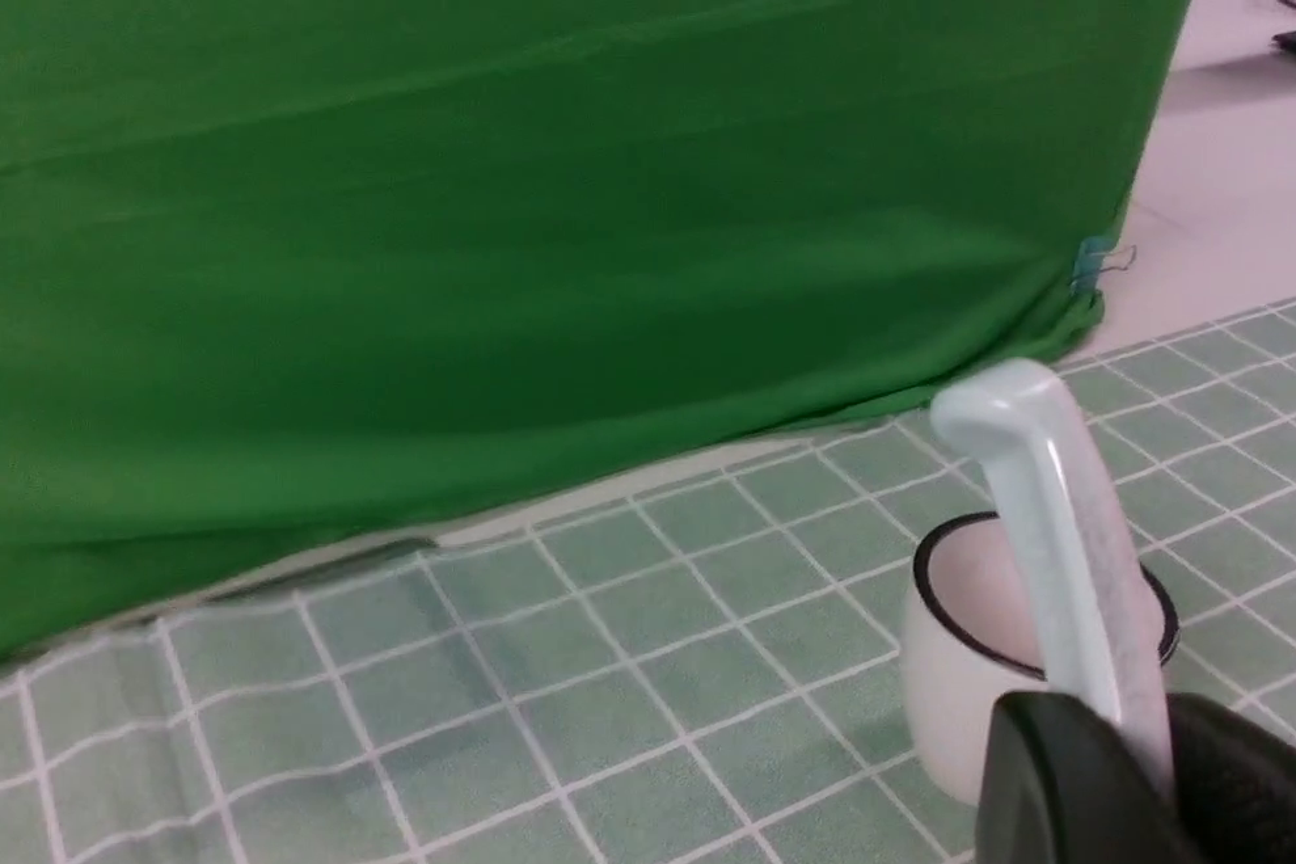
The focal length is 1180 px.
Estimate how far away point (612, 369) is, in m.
0.49
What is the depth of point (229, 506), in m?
0.42
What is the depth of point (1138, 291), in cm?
69.5
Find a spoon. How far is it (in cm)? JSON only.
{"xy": [1056, 525], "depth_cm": 10.5}
